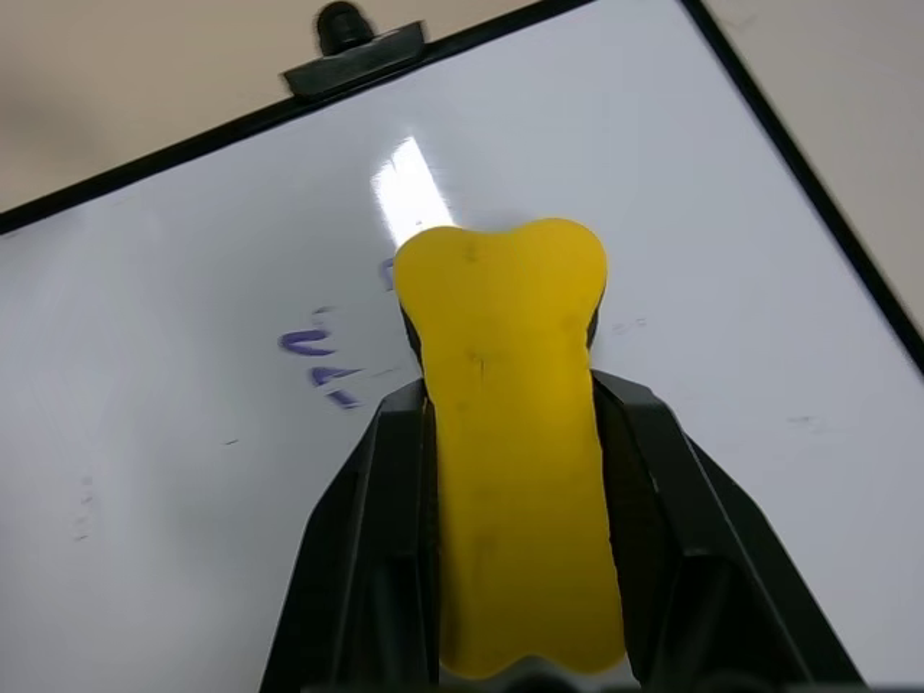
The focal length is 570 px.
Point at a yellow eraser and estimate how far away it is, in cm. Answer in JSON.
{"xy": [513, 433], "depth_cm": 8.3}
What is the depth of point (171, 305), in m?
0.114
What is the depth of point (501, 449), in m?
0.083
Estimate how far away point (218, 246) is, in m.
0.117
